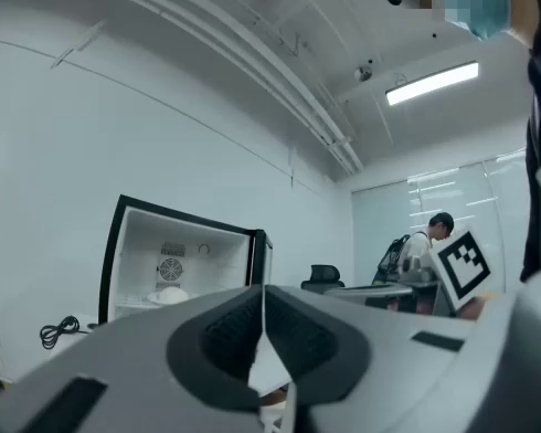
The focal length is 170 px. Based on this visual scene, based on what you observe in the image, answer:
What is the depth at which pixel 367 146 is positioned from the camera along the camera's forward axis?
2669mm

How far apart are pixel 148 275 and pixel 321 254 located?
2.16 meters

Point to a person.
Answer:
[418, 251]

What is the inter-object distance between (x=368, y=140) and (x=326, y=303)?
3452mm

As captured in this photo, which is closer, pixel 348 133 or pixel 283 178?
pixel 283 178

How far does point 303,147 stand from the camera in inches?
90.42

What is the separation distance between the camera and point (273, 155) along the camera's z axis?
178.8cm

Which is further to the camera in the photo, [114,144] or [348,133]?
[348,133]

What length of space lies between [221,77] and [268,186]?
125.3cm

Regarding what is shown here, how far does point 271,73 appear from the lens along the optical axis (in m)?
1.25

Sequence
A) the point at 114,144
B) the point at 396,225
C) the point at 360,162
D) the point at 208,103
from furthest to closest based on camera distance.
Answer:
the point at 360,162 → the point at 396,225 → the point at 208,103 → the point at 114,144

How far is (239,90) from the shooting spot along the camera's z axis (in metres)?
1.50

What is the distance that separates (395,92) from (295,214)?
1868 millimetres

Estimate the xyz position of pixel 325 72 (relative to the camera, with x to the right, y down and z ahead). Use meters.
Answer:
(0.766, -1.948, 1.752)

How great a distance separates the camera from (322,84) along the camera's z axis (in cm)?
167.9

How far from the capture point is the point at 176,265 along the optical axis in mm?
552

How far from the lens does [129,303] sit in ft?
1.05

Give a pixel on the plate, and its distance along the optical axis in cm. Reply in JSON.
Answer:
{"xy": [168, 297], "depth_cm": 40.1}

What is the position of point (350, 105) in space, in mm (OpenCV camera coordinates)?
(1337, -1804, 2261)
